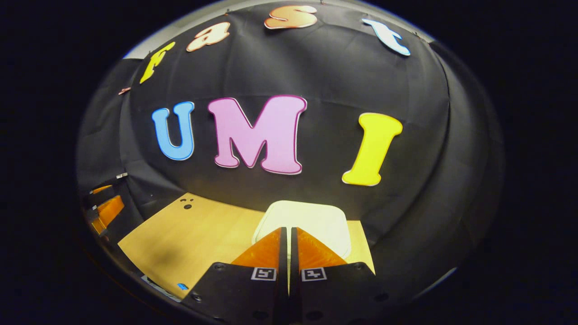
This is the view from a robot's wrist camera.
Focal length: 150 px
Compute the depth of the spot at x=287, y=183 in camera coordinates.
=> Roughly 557 mm.
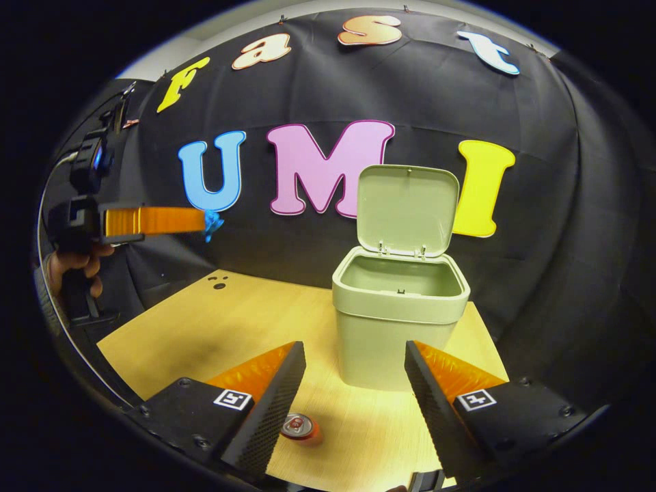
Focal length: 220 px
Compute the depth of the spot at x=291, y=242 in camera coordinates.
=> Roughly 704 mm.
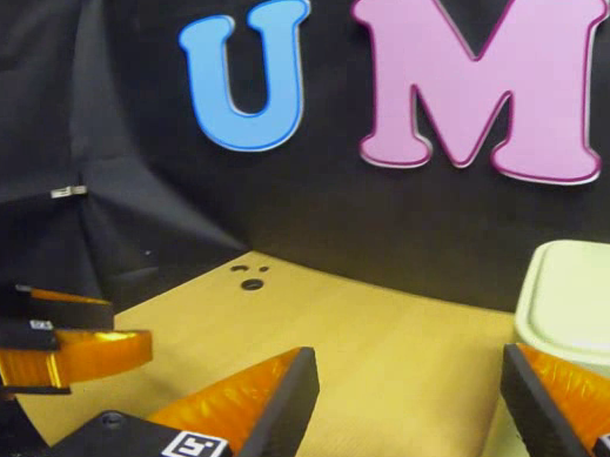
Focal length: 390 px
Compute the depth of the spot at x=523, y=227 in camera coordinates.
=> Roughly 487 mm.
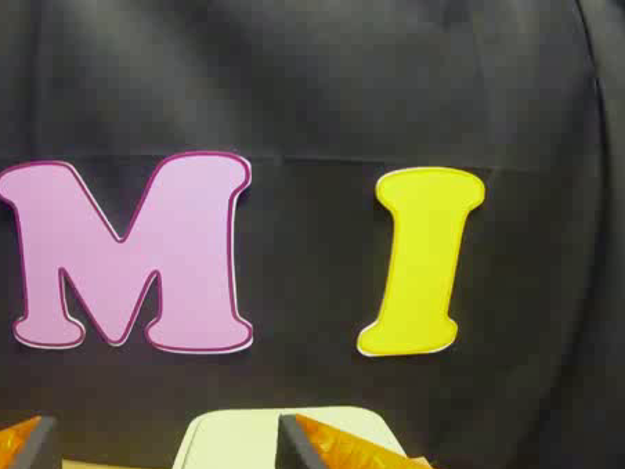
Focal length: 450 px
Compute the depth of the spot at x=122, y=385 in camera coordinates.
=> Roughly 582 mm.
